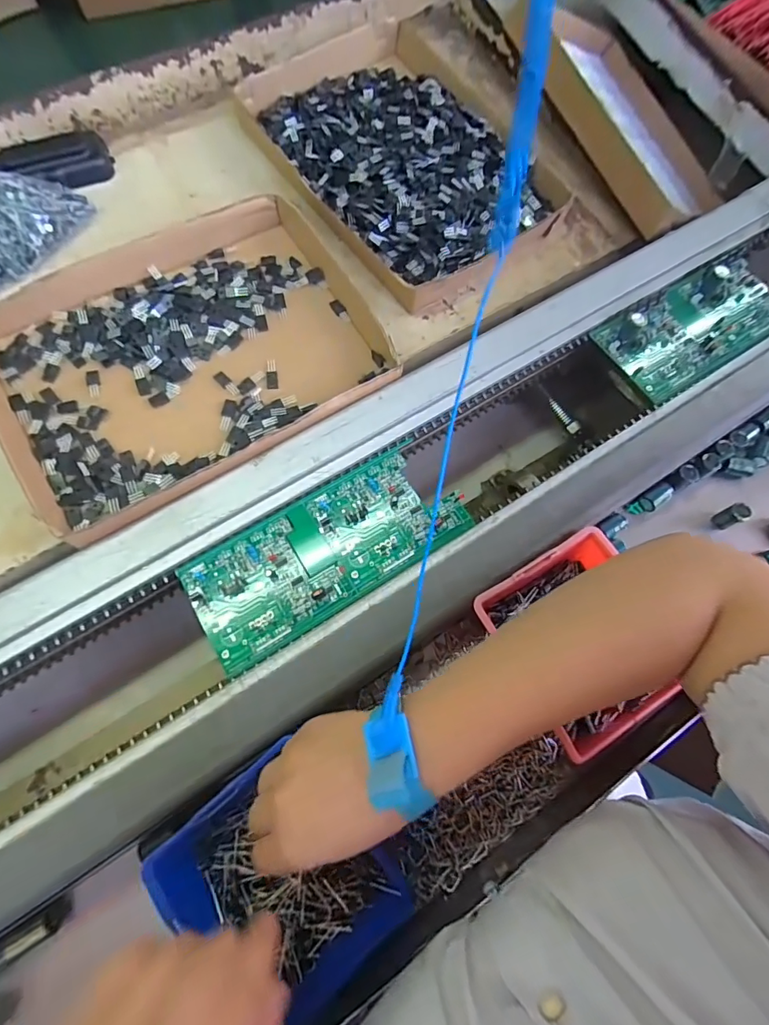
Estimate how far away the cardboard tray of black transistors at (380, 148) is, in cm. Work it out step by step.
Endpoints: (274, 65), (478, 286)
Physical size: about 32.3 cm
Size in pixels = sqrt((478 - 274)^2 + (286 - 65)^2) = 301 px
Focal length: about 460 px
Depth = focal length * physical size / size in pixels = 460 * 32.3 / 301 = 49.4 cm
